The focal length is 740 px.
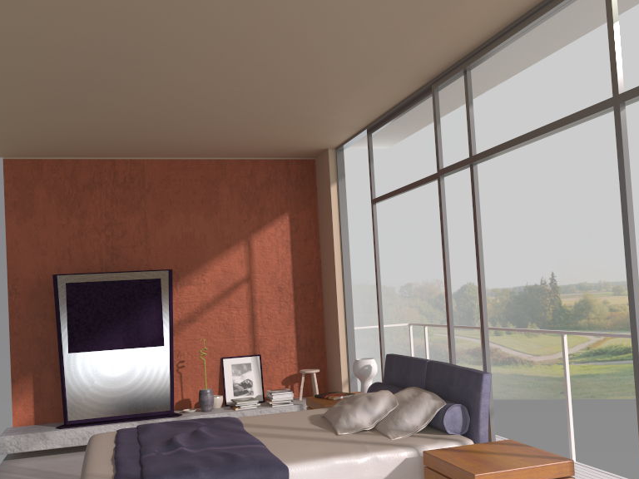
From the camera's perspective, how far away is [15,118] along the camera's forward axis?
21.5 ft

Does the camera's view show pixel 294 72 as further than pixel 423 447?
Yes

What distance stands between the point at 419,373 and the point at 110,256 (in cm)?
437

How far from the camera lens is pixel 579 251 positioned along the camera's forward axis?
919 inches

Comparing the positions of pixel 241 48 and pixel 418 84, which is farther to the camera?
pixel 418 84

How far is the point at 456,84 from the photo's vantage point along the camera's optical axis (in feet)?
20.1

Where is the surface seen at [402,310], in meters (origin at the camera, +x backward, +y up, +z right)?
(-25.67, -2.49, 2.90)

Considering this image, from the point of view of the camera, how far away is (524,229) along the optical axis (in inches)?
949

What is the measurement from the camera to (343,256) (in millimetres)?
8438

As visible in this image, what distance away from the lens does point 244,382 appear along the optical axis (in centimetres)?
856

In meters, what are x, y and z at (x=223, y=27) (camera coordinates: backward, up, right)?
(-4.63, 1.31, -0.59)

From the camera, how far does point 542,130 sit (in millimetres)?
4477

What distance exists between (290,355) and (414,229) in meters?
17.3

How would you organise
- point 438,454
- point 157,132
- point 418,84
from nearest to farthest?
point 438,454, point 418,84, point 157,132

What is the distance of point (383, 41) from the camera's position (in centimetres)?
501

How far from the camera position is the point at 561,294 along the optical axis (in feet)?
77.1

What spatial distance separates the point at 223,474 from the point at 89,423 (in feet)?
14.2

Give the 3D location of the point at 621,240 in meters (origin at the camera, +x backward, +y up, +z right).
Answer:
(-22.84, -0.04, 9.53)

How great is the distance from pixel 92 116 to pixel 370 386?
337 centimetres

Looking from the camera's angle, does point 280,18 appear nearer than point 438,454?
No

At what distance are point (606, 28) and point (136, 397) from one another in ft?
68.4

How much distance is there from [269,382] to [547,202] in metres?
17.4

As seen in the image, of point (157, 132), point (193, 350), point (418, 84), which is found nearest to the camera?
point (418, 84)
